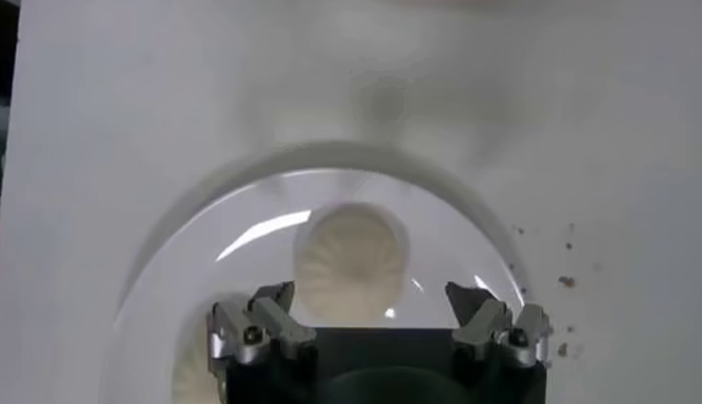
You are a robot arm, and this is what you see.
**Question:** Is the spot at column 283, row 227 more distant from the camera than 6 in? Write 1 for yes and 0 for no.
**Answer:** 1

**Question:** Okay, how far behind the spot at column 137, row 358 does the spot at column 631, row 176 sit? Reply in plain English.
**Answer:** 2.3 in, approximately.

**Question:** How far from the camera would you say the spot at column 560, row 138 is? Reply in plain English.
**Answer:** Close to 13.2 in.

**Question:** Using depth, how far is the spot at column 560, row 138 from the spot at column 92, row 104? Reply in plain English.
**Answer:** My estimate is 14.8 in.

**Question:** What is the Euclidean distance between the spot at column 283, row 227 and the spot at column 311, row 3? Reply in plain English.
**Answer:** I get 7.1 in.

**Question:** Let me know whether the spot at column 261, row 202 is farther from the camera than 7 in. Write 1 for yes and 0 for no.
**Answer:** 1

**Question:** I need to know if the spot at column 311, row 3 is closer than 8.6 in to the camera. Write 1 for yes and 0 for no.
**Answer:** 0

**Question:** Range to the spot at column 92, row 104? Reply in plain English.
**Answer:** About 11.8 in.

